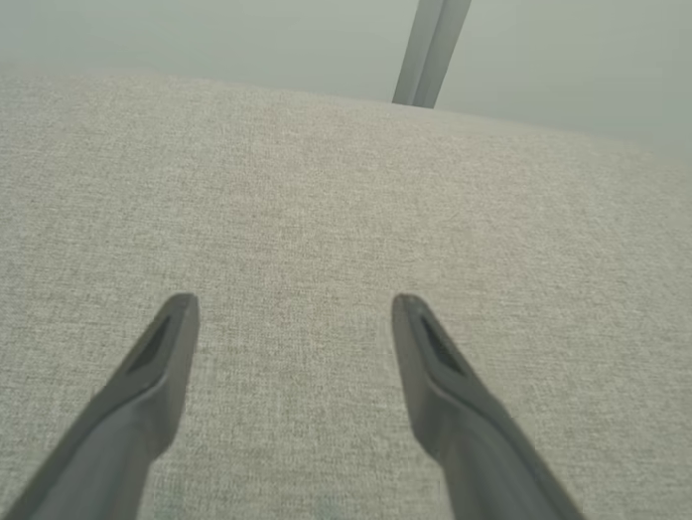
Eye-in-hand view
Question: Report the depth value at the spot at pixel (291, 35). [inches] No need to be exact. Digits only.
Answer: 26

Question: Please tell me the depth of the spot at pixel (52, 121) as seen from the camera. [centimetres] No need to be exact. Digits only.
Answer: 28

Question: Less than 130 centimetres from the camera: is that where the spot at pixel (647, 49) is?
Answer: Yes.

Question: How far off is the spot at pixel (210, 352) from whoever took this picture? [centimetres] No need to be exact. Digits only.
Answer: 17

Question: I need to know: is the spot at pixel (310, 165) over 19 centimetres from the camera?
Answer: Yes.

